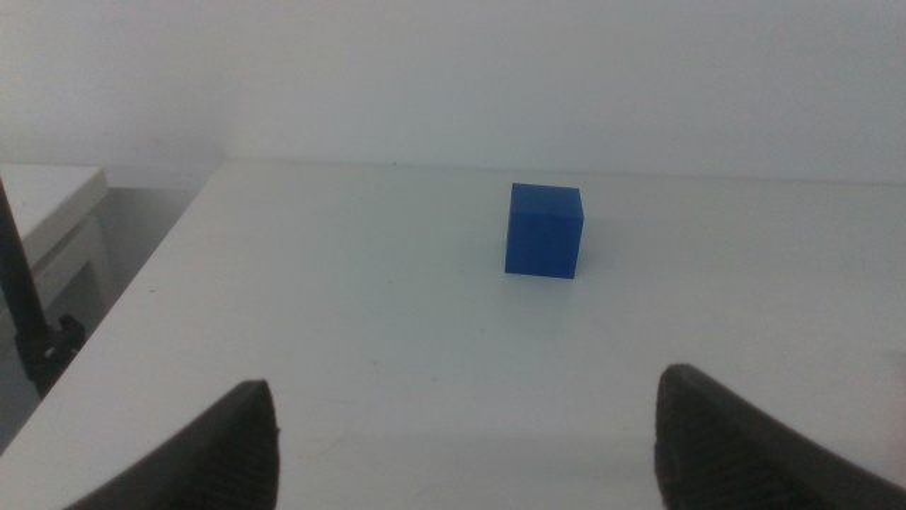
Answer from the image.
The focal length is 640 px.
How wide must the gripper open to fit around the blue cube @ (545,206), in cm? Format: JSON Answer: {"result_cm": 5.0}
